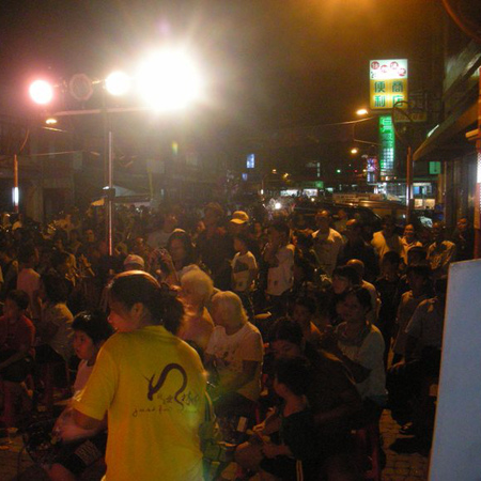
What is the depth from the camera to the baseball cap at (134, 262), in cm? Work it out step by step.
Opposite edges: (123, 262), (144, 262)
Actual size across the line of sight ~ 19.6 cm
Size in pixels = 144 - 123 = 21 px
Focal length ~ 650 px
Distance = focal length * actual size / size in pixels = 650 * 19.6 / 21 = 606.7 cm
